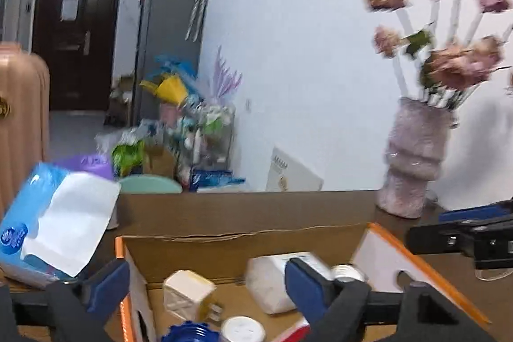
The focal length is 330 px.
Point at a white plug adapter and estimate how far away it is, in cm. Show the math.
Pixel: (190, 293)
Edges: (162, 294), (213, 297)
Span in pixels = √((213 - 162)² + (297 - 294)²) = 51 px
Real span ≈ 5.0 cm
Distance from the camera = focal length × real span / span in pixels = 330 × 5.0 / 51 = 32.4 cm
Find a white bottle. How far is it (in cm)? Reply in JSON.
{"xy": [273, 281], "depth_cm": 33.1}
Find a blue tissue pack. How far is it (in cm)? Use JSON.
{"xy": [54, 223], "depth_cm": 31.9}
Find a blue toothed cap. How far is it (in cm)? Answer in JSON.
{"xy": [192, 339], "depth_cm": 27.2}
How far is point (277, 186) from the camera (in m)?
1.573
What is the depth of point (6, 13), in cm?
300.2
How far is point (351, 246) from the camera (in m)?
0.421
